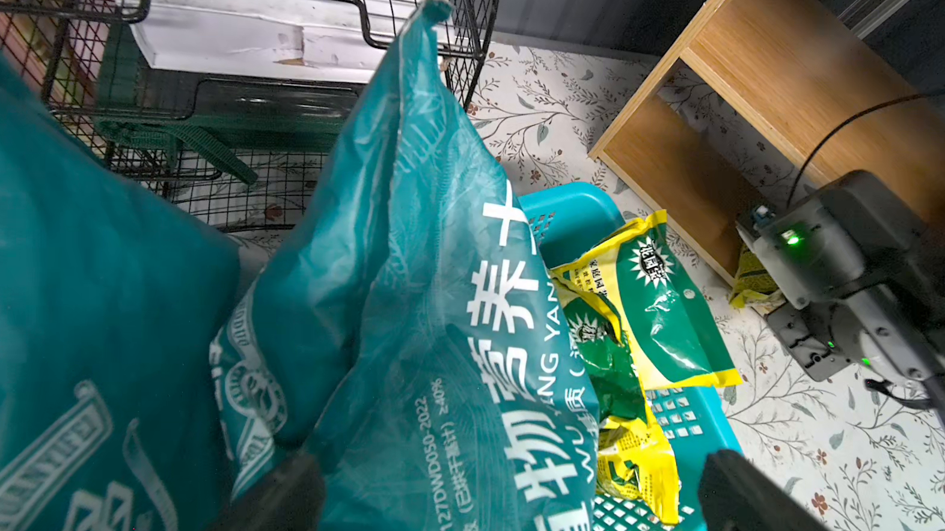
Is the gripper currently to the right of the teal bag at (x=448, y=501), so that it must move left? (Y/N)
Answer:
Y
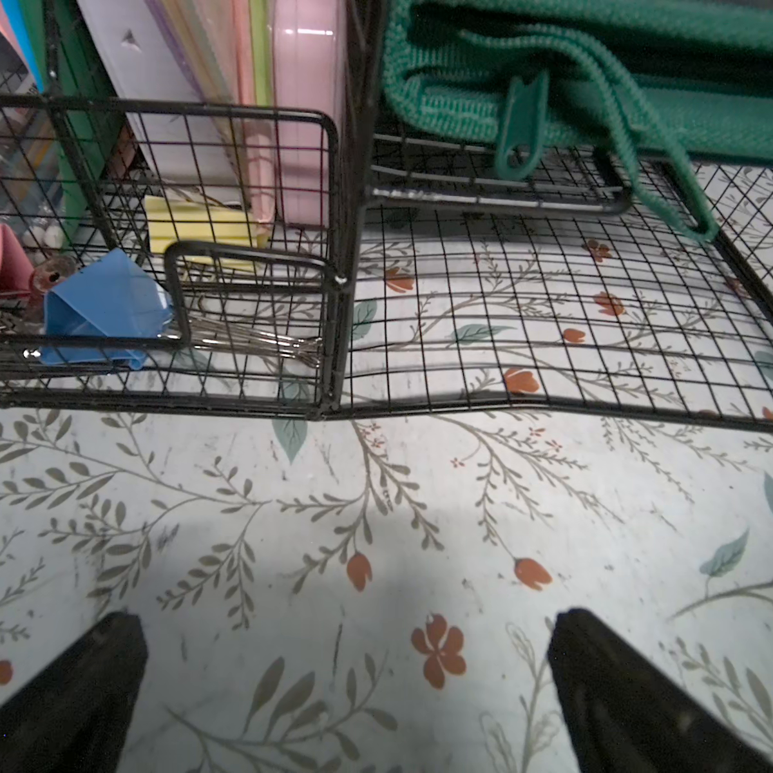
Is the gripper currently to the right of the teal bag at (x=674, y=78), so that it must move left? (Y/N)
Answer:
N
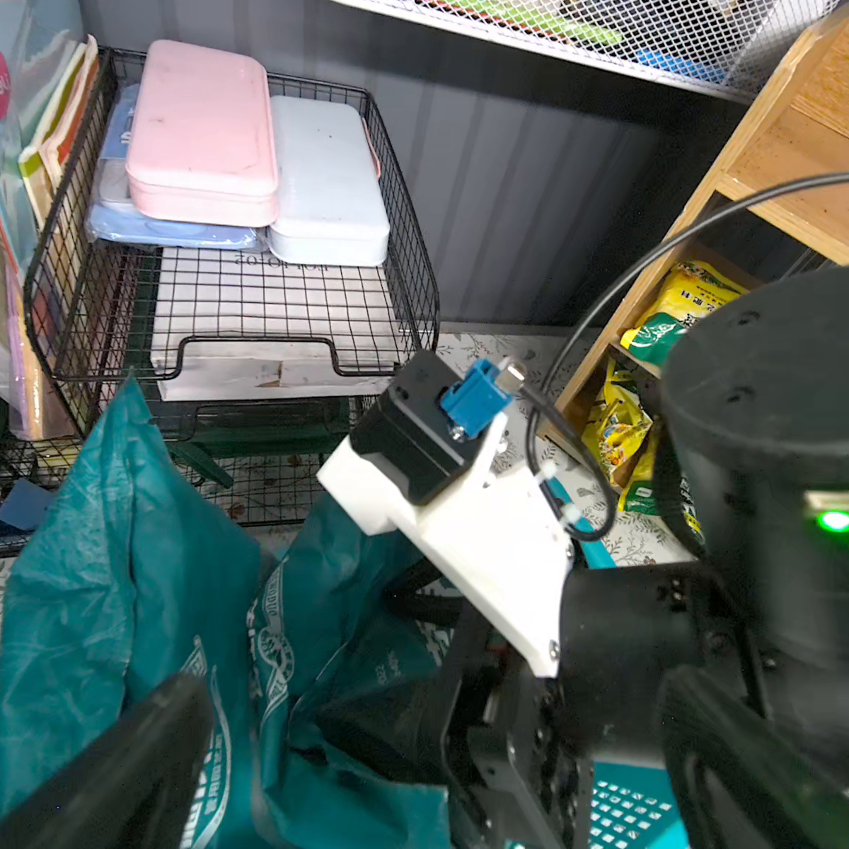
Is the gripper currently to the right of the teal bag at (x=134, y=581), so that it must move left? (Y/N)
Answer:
Y
